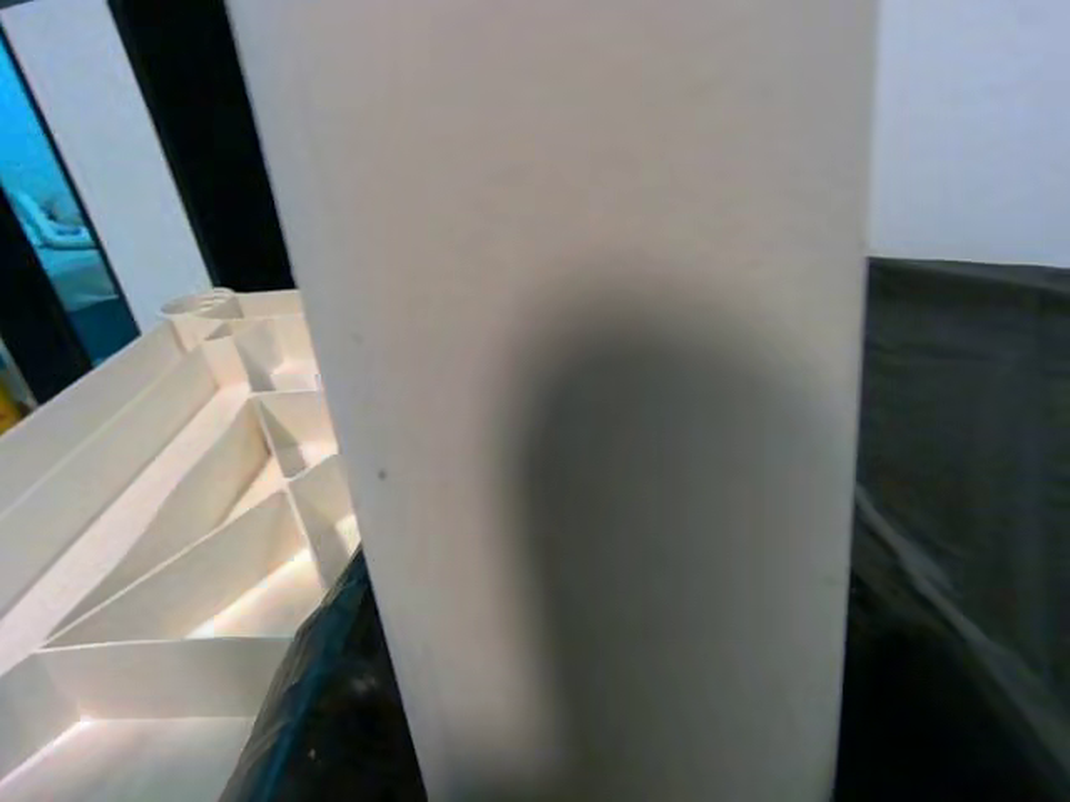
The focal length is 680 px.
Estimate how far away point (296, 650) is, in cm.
6.1
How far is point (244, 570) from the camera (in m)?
0.259
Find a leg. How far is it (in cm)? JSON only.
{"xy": [585, 335], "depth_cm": 5.1}
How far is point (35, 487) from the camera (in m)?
0.289
